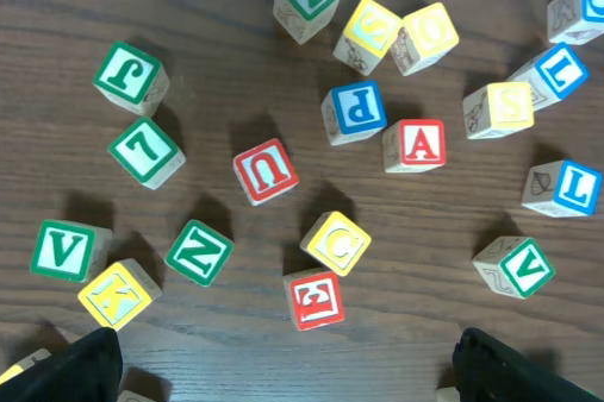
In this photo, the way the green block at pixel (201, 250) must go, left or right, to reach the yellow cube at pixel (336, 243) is right.
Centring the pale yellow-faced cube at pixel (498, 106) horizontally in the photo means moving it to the left.
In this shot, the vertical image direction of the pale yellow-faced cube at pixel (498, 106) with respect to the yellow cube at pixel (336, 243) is up.
